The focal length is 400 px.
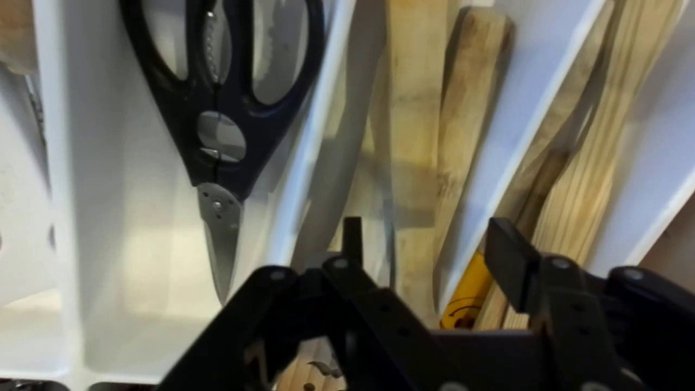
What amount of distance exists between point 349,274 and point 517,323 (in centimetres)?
15.6

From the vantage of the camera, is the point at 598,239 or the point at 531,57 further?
the point at 598,239

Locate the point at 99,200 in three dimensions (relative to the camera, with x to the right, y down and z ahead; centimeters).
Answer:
(-11.5, 0.2, 18.4)

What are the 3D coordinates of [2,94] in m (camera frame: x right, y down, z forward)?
(-0.139, -0.041, 0.160)

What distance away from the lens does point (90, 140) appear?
16.5cm

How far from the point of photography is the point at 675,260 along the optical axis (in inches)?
8.30

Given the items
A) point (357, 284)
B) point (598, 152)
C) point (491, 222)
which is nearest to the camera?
point (357, 284)

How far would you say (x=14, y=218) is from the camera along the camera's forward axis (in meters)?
0.186

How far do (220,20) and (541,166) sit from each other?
0.579 ft

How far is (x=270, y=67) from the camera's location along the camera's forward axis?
0.187 m

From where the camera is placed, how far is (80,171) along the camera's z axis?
0.163m

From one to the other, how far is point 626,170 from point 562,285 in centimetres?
14.6

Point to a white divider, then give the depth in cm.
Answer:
(309, 147), 16.9 cm

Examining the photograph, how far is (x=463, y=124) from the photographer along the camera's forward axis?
0.188 meters

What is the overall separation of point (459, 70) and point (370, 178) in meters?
0.065

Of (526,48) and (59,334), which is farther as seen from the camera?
(59,334)

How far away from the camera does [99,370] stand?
219 mm

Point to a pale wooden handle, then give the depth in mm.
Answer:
(415, 163), 184 mm

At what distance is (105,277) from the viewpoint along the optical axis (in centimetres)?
21.0
